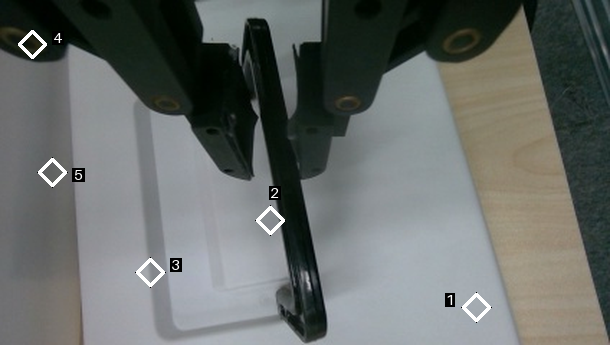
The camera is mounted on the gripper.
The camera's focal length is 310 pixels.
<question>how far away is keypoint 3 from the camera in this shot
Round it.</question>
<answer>Keypoint 3 sits about 5 inches away.</answer>
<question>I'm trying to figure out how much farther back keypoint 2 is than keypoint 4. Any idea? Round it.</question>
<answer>Around 3 inches deeper.</answer>
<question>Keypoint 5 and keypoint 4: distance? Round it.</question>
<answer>Looks like 4 inches.</answer>
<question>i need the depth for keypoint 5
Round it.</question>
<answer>Approximately 6 inches.</answer>
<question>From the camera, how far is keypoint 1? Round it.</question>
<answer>Around 5 inches.</answer>
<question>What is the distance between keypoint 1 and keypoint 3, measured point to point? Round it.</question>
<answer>My estimate is 6 inches.</answer>
